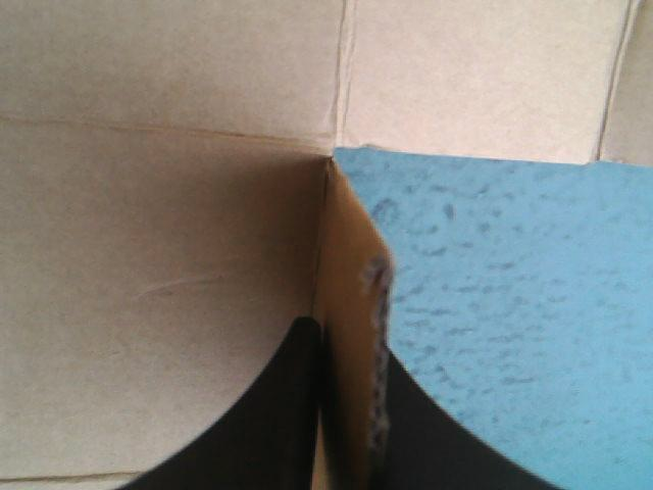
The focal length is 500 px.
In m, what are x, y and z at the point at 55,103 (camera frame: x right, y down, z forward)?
(-0.070, -0.030, 0.132)

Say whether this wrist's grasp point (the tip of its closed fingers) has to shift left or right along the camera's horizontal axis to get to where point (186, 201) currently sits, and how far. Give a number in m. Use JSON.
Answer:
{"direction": "left", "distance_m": 0.042}

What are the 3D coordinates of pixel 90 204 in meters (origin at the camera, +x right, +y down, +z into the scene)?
(-0.065, -0.005, 0.141)

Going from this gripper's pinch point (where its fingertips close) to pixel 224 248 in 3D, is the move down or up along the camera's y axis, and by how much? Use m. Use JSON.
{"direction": "up", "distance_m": 0.024}

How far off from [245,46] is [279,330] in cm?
8.9

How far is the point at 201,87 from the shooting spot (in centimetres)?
14.2

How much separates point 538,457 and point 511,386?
44 millimetres

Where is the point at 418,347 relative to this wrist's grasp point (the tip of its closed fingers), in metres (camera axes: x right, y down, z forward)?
(0.033, 0.014, 0.063)

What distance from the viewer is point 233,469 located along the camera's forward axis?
0.063 metres

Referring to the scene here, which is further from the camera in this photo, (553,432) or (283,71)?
(553,432)

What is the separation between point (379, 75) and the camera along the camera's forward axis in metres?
0.153

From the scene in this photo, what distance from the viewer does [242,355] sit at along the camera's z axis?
0.549 feet

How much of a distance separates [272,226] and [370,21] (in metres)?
0.068

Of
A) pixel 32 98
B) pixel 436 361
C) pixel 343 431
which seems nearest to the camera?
pixel 343 431

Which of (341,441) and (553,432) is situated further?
(553,432)

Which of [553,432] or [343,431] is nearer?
[343,431]

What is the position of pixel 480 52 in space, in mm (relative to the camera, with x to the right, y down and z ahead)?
(49, -53, 160)

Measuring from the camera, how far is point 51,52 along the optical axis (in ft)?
0.421

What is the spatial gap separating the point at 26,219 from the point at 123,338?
4.4cm

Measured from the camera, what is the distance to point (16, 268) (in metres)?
0.139

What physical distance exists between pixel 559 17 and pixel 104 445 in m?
0.199

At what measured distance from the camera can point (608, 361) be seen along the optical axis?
21.9 centimetres

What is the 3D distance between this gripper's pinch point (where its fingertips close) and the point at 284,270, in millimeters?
45

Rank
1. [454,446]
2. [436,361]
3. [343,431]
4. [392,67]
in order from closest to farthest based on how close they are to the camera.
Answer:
1. [454,446]
2. [343,431]
3. [392,67]
4. [436,361]

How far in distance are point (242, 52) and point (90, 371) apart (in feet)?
0.342

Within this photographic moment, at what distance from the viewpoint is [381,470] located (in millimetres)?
64

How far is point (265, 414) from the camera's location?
7.8cm
